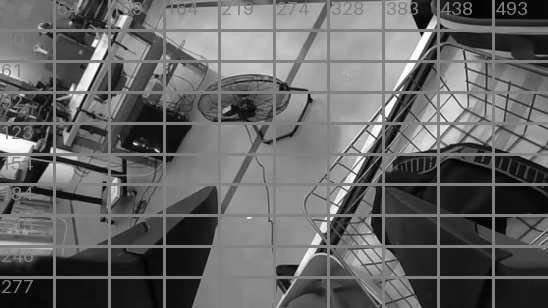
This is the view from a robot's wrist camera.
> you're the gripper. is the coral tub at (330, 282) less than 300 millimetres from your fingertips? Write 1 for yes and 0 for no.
0
